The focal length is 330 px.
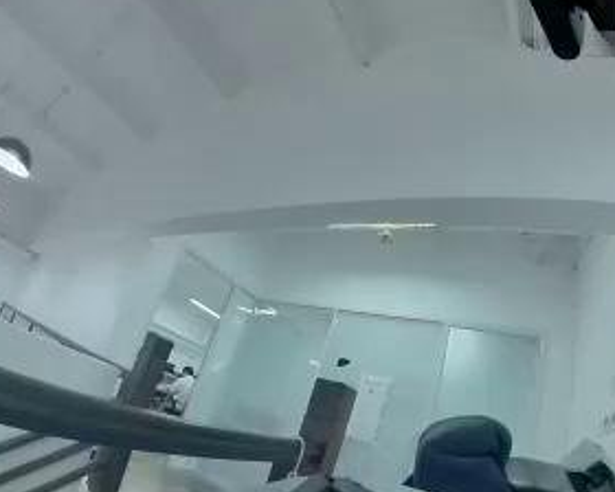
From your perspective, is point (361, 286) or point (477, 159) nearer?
point (477, 159)

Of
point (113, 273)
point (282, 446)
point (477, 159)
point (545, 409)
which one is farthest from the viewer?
point (113, 273)

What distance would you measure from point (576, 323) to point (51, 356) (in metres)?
3.739

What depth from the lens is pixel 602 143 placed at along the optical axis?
1144 mm

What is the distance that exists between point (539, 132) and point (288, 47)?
2.069 metres

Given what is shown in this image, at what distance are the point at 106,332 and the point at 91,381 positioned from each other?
3.713 ft

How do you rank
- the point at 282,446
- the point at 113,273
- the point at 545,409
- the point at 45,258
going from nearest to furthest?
the point at 282,446, the point at 545,409, the point at 113,273, the point at 45,258

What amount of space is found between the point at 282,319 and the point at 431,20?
10.534 ft

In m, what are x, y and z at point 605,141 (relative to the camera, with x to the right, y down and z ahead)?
(1.255, -0.517, 1.144)

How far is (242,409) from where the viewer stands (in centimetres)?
339.8

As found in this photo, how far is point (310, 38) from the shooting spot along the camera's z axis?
2.514m

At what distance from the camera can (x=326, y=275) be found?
3.812 metres

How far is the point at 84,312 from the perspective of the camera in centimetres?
307.9

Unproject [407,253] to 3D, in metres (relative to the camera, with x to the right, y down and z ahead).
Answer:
(1.055, 0.062, 3.450)

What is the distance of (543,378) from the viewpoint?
217.1cm

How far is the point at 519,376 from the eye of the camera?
2328 mm

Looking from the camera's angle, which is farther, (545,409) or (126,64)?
(126,64)

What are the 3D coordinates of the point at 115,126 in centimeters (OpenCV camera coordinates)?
(-224.9, -148.5, 369.5)

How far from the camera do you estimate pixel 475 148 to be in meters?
1.432

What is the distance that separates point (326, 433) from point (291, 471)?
0.215 meters

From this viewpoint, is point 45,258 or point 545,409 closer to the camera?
point 545,409

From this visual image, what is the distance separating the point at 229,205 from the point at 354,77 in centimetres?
124.9

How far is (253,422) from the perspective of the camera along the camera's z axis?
322.5 cm
